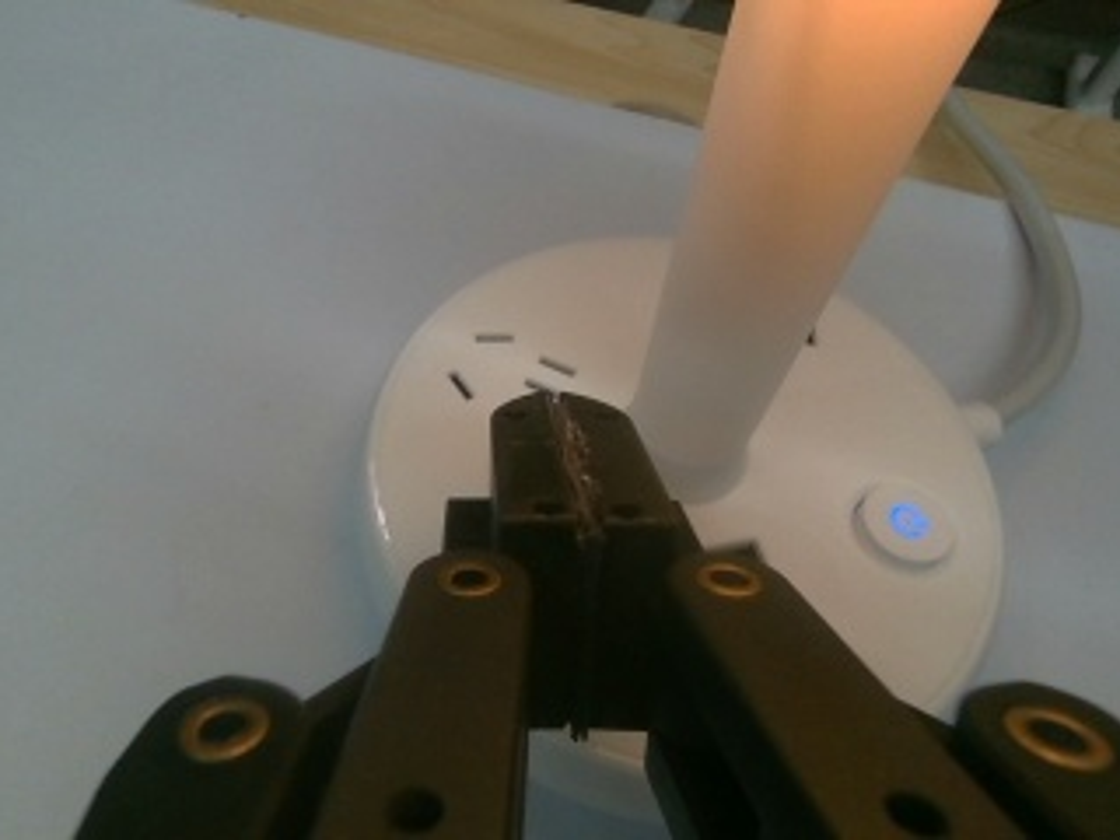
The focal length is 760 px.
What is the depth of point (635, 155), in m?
0.240
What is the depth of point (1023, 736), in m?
0.054
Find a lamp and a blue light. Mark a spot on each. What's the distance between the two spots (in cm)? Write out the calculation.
Lamp: pixel (810, 442), depth ≈ 14.3 cm
Blue light: pixel (908, 519), depth ≈ 13.3 cm
Gap across the image ≈ 1.9 cm
Depth gap = 14.3 - 13.3 = 1.0 cm
Total distance = √(gap across the image² + depth gap²) = √(1.9² + 1.0²) = 2.1 cm
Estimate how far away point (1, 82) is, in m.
0.254
